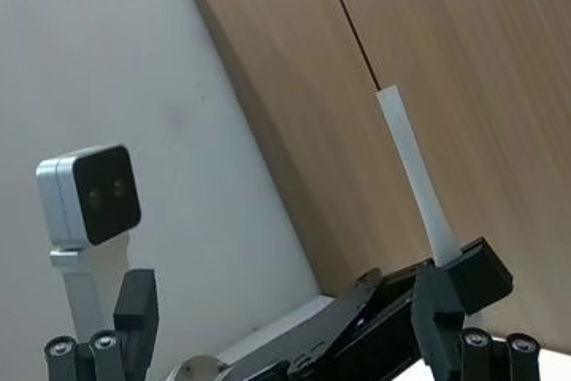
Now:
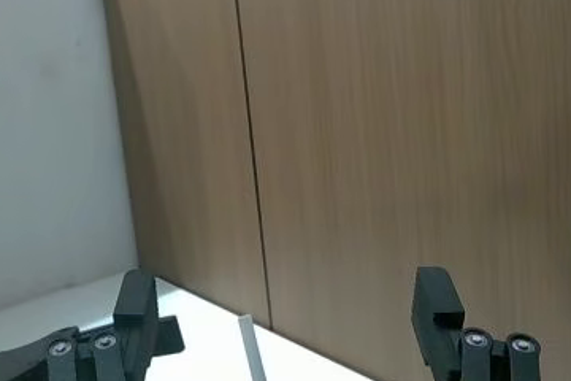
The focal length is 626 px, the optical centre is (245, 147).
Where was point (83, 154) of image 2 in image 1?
[233, 194]
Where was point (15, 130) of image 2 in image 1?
[161, 188]
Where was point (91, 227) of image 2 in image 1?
[261, 265]
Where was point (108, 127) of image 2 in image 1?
[251, 161]
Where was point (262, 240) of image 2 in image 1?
hidden
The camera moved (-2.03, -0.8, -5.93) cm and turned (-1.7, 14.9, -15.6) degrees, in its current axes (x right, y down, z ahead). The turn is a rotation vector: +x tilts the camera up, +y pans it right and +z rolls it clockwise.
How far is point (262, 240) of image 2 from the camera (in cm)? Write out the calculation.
In image 1: hidden, so can't triangulate
Estimated depth ≈ 76.2 cm
